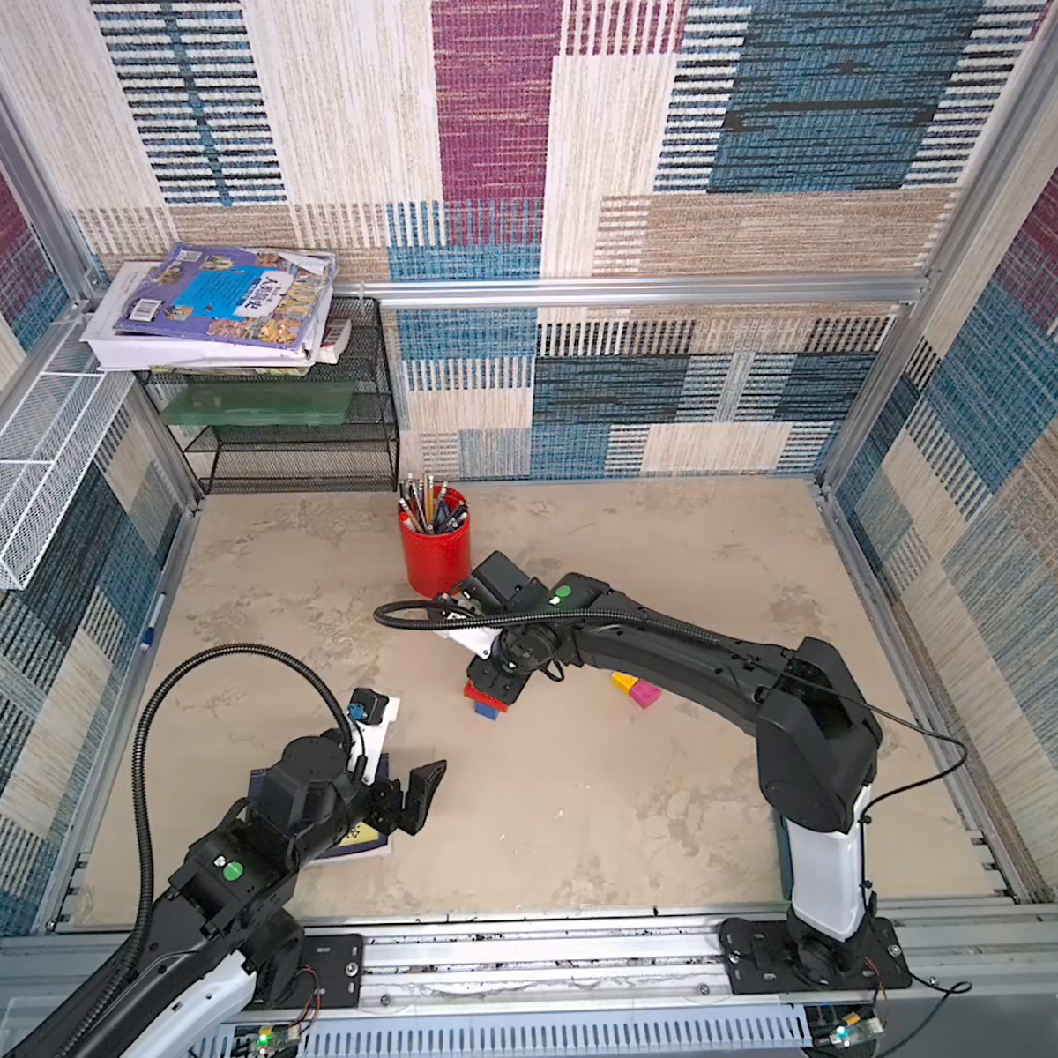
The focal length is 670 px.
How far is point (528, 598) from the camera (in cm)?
69.7
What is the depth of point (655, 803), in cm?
87.0
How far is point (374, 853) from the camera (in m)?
0.82
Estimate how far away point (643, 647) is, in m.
0.58
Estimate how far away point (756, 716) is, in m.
0.49
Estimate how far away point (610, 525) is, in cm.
117.3
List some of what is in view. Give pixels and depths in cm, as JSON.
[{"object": "dark blue notebook", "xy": [364, 836], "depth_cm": 82.6}, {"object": "pencils in cup", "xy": [427, 506], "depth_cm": 102.3}]
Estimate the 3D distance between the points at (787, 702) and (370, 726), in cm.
39.1
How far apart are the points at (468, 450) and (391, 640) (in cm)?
38.8
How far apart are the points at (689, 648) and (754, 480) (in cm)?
81.2
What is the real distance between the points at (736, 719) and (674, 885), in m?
0.39
